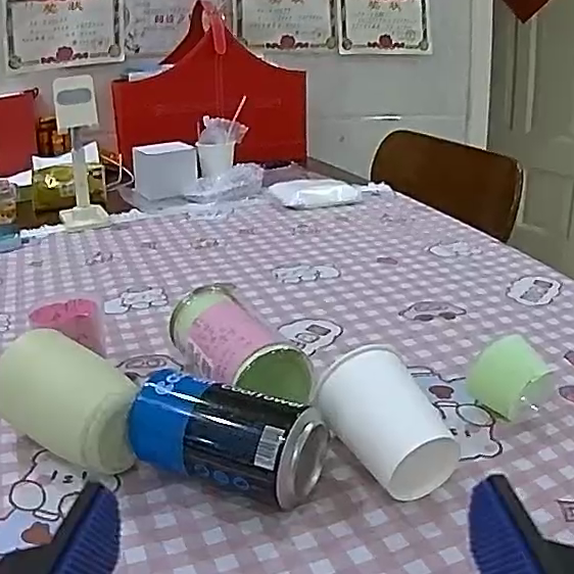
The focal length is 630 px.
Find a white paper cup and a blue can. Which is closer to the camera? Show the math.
White paper cup: pixel (368, 398), depth ≈ 39.3 cm
Blue can: pixel (248, 444), depth ≈ 35.7 cm
Depths: 35.7 < 39.3
Closer to the camera: blue can
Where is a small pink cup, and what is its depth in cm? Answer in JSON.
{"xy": [79, 320], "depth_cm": 47.9}
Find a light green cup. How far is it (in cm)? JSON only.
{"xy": [510, 379], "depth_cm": 43.8}
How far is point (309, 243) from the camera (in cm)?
84.4
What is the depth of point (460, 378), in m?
0.522
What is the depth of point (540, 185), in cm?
247.2
